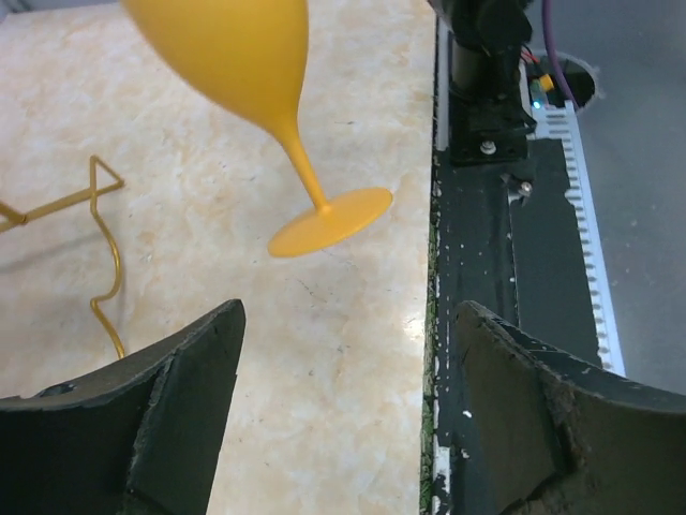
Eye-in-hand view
larger camera distance the spot at pixel (x=108, y=162) or the spot at pixel (x=371, y=239): spot at pixel (x=108, y=162)
distance camera to the spot at pixel (x=95, y=457) (m): 0.063
the spot at pixel (x=235, y=63) camera distance (m): 0.167
camera-nearest of the spot at pixel (x=655, y=284) and the spot at pixel (x=199, y=289): spot at pixel (x=655, y=284)
